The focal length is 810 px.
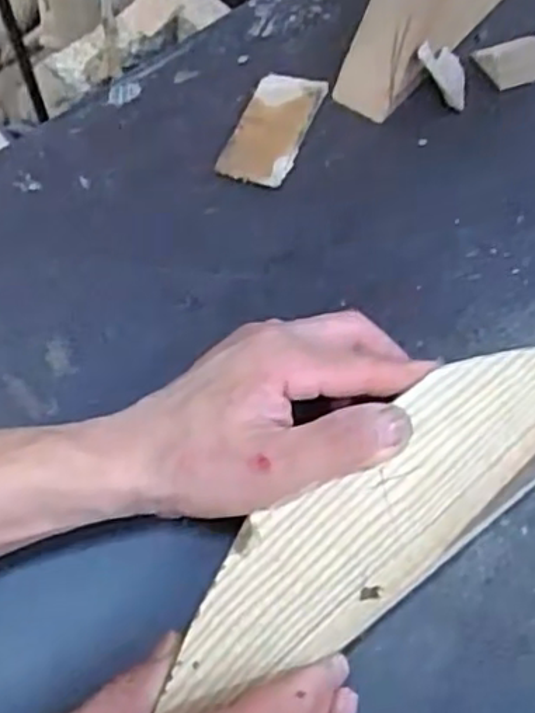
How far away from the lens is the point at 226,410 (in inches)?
12.60

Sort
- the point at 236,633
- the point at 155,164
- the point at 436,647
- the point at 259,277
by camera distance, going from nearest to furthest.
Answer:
the point at 236,633 → the point at 436,647 → the point at 259,277 → the point at 155,164

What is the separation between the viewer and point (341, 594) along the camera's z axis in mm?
313

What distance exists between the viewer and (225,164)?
47.0 cm

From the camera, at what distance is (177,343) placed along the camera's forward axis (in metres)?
0.417

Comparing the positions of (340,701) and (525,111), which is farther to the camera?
(525,111)

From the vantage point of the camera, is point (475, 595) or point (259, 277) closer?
point (475, 595)

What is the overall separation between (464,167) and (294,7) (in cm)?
18.4

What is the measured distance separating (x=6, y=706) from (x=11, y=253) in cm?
23.4

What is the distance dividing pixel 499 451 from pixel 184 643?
147 millimetres

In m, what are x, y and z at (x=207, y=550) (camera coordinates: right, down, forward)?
(-0.027, 0.086, 0.370)

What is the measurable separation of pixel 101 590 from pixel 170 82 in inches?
12.46

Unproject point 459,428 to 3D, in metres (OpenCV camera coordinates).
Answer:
(0.082, 0.030, 0.345)

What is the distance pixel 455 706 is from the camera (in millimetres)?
332

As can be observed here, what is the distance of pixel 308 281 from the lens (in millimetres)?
431

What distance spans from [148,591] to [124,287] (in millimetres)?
160

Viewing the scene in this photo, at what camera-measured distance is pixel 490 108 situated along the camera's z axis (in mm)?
499

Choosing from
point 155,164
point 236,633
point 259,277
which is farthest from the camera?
point 155,164

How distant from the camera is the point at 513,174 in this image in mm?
470

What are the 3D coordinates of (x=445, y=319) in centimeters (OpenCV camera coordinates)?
(9.4, -2.0, 42.4)

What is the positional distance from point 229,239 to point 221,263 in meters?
0.017

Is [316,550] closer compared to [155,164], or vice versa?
[316,550]

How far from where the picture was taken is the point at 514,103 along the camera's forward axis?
0.500 metres
